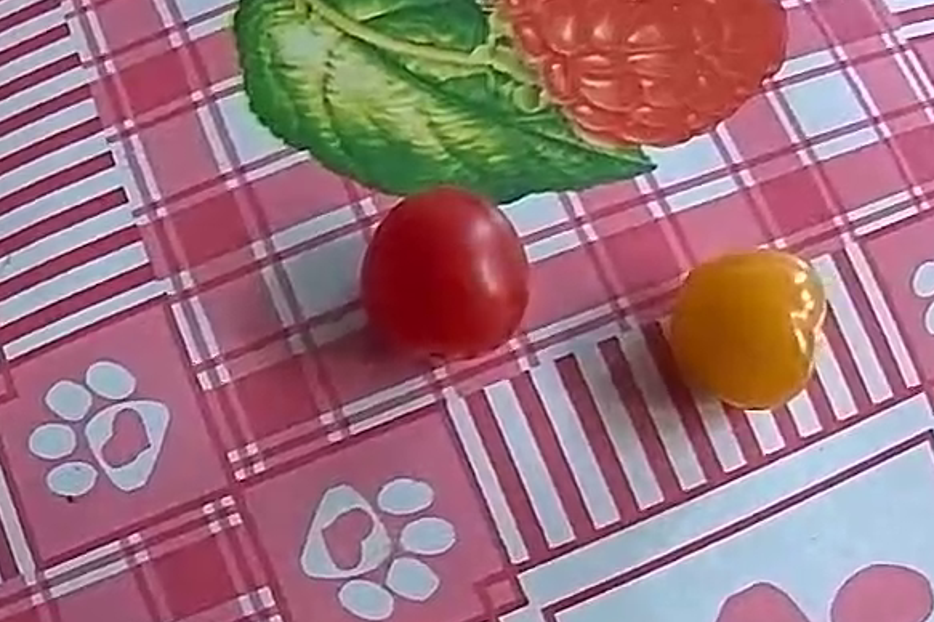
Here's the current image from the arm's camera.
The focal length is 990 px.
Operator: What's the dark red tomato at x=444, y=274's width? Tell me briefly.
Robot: To fit around the dark red tomato at x=444, y=274, the fingers should spread 2.0 centimetres.
